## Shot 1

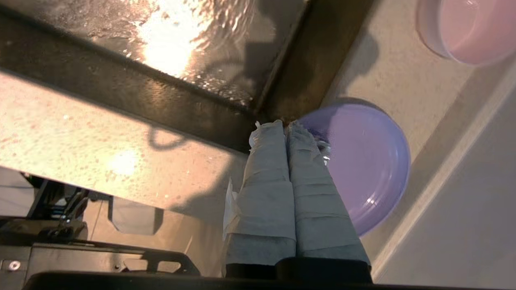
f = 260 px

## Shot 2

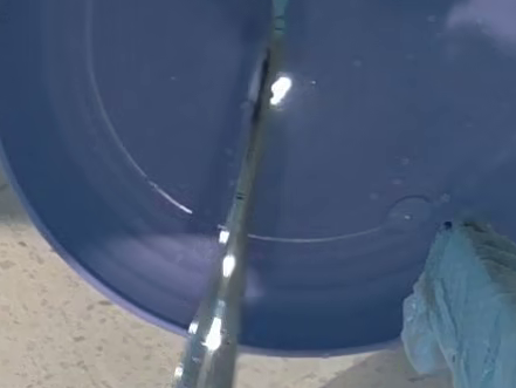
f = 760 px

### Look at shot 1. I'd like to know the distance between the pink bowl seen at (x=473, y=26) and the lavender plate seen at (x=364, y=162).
Around 20.4 centimetres.

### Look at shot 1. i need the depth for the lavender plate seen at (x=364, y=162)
Close to 34.8 centimetres.

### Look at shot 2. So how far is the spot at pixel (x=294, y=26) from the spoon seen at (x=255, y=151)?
Somewhere around 3.9 centimetres.

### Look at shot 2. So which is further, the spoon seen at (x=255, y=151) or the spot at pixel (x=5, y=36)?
Looks like the spoon seen at (x=255, y=151).

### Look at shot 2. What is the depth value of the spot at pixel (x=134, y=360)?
I'd say 28.8 centimetres.

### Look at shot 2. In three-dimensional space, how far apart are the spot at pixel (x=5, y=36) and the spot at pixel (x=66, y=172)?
They're about 4.9 centimetres apart.

